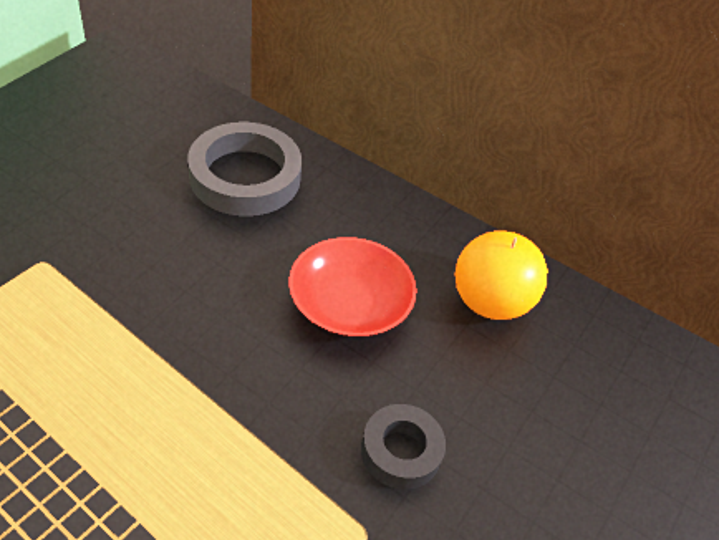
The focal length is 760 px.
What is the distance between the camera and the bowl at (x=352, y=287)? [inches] 25.9 inches
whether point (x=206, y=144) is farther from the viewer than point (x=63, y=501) yes
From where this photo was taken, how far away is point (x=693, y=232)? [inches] 36.6 inches
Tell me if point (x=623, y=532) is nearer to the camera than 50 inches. yes
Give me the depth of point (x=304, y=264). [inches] 25.5 inches
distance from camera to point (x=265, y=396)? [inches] 22.8 inches
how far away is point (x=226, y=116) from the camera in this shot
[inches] 31.3 inches
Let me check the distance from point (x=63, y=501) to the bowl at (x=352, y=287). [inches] 11.4 inches
